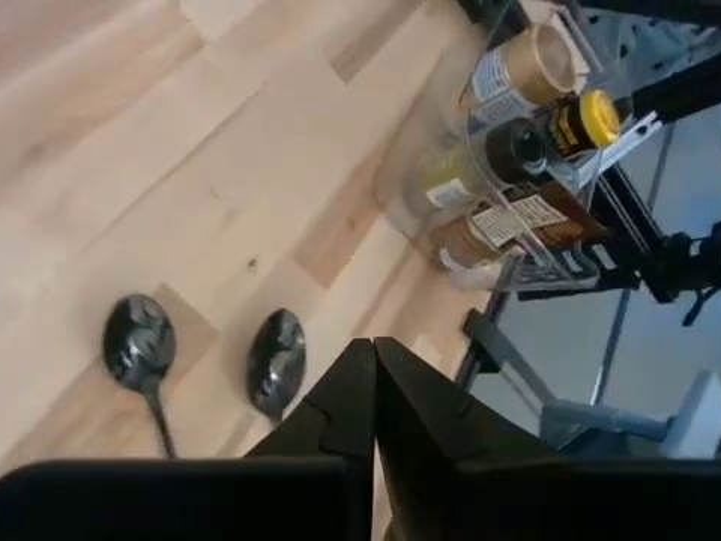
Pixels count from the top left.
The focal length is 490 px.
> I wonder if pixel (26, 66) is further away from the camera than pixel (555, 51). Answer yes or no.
No.
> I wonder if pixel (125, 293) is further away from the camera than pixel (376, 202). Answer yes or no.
No.
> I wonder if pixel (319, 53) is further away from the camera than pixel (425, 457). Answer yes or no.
Yes.
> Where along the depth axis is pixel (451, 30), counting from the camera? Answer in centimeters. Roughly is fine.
51 cm.
